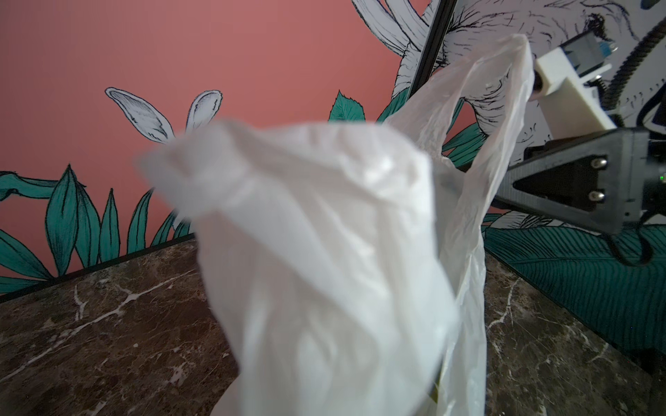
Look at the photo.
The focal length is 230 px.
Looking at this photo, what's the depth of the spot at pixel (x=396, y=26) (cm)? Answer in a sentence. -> Its depth is about 59.7 centimeters.
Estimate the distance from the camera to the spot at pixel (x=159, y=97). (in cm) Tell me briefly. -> 39.0 centimeters or so.
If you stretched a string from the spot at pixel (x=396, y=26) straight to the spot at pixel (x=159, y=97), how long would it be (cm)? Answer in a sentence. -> My estimate is 56.5 centimeters.
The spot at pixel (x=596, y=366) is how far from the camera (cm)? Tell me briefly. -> Around 44.4 centimeters.
